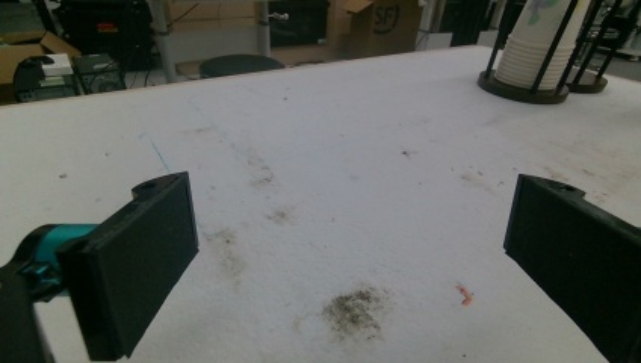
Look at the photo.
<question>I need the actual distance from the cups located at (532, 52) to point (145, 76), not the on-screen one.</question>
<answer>The distance is about 220.5 cm.</answer>
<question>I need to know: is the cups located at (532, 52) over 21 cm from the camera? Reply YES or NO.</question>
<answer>YES</answer>
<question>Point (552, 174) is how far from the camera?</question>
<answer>Depth: 25.6 cm.</answer>
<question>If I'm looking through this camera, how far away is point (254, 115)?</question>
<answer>32.1 cm from the camera.</answer>
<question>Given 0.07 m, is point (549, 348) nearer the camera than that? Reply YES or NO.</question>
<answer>NO</answer>
